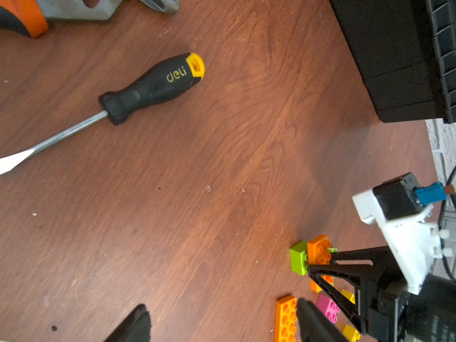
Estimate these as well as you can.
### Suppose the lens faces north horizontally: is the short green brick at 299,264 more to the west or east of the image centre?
east

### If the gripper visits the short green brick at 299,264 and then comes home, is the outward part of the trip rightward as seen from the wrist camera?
yes

